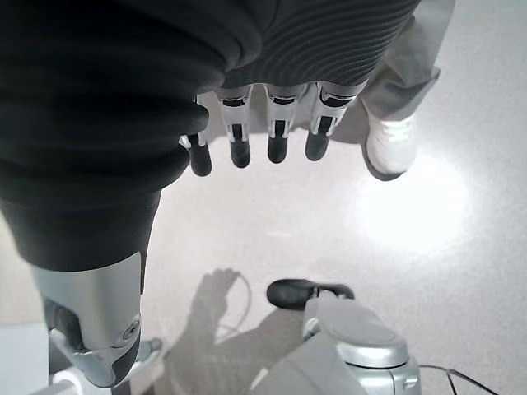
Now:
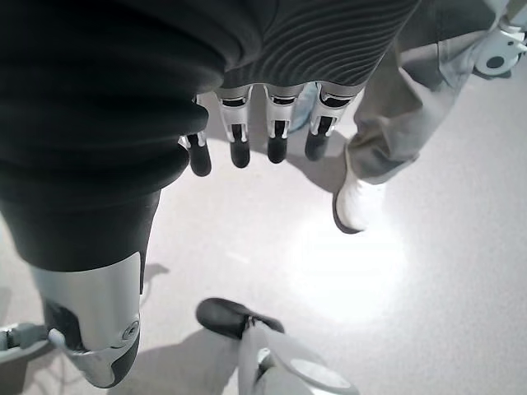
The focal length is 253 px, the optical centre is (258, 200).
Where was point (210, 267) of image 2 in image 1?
[265, 253]
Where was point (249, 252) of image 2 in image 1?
[296, 229]
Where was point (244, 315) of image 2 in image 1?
[309, 288]
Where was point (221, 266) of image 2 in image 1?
[275, 249]
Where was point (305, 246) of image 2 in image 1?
[349, 207]
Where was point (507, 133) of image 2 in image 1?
out of view
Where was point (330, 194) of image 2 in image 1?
[358, 147]
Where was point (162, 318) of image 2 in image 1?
[240, 309]
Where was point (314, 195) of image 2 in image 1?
[343, 154]
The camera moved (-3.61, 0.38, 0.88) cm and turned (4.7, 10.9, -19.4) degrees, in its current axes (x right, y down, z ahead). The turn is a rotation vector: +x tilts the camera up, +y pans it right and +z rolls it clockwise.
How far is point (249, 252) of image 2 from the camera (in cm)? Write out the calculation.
Same point in image 1: (296, 229)
Lens distortion: small
Without the rotation = (296, 229) rotated by (-4.7, -10.9, 19.4) degrees = (233, 253)
Shift in x = 233 - 249 = -16 px
Pixels from centre = 233 - 258 = -25 px
Depth = (focal length * move right - pixels from centre * move ahead) / shift = (253 * (-3.61) - (-25) * 0.88) / (-16) = (-913.33 - (-22)) / (-16) = -891.33 / (-16) = 55.7 cm
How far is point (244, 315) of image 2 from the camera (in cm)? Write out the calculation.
Same point in image 1: (309, 288)
Lens distortion: small
Without the rotation = (309, 288) rotated by (-4.7, -10.9, 19.4) degrees = (226, 315)
Shift in x = 226 - 244 = -18 px
Pixels from centre = 226 - 258 = -32 px
Depth = (focal length * move right - pixels from centre * move ahead) / shift = (253 * (-3.61) - (-32) * 0.88) / (-18) = (-913.33 - (-28.16)) / (-18) = -885.17 / (-18) = 49.2 cm
